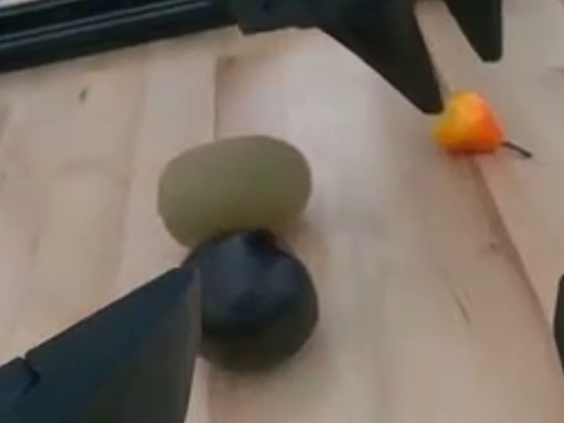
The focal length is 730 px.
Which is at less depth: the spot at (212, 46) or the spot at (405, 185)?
spot at (405, 185)
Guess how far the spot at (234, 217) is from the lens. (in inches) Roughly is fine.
13
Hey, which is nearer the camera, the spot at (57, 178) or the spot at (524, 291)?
spot at (524, 291)
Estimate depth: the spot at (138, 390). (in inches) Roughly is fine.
3
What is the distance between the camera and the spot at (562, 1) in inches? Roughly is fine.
18
